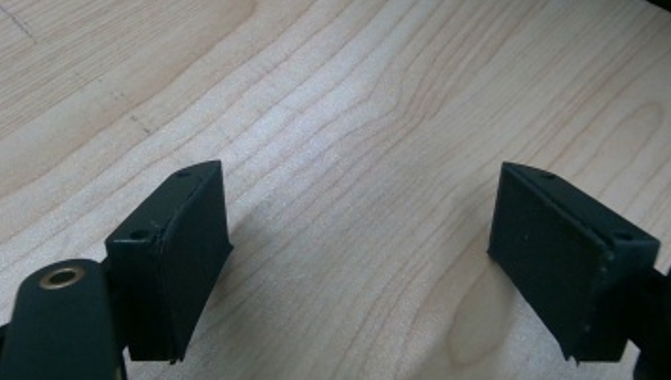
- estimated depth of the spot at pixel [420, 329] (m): 0.10
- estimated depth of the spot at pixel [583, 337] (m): 0.07
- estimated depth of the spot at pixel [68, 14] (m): 0.15
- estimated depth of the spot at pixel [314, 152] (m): 0.12
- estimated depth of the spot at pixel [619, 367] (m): 0.09
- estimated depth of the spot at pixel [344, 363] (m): 0.10
